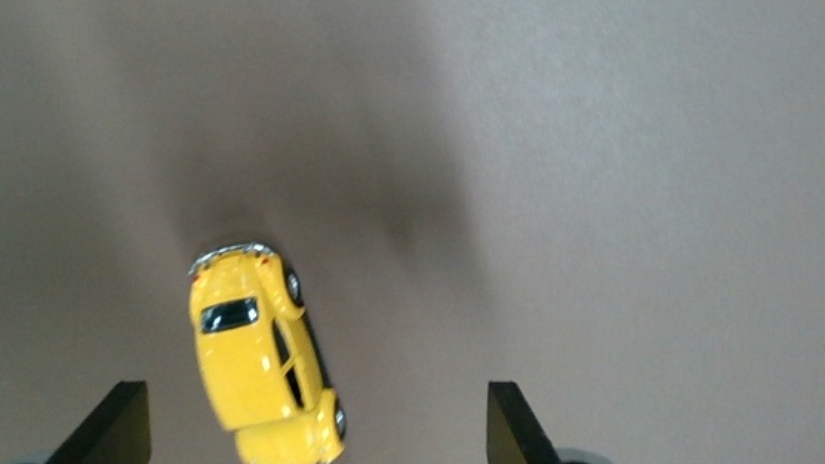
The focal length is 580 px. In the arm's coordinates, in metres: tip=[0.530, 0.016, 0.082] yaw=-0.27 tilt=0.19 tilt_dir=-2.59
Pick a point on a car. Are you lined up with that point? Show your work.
Car: at (270, 392)
Where the gripper would land: (360, 266)
Error right in the picture ≈ -0.033 m
Error up in the picture ≈ -0.041 m
Picture right, in the arm's axes = (cos(yaw), sin(yaw)) = (cos(-0.27), sin(-0.27)) = (0.964, -0.267)
Picture up, in the arm's axes = (-sin(yaw), cos(yaw)) = (0.267, 0.964)
Move = error right × picture right + error up × picture up = -0.033 × (0.964, -0.267) + (-0.041) × (0.267, 0.964) = (-0.043, -0.031) m
Goal = tip + move = (0.530, 0.016) + (-0.043, -0.031) = (0.487, -0.015) m
Length of the move = √((-0.043)² + (-0.031)²) = 0.053 m
Lined up (within 0.02 m)? 0.053 ≥ 0.02, so no
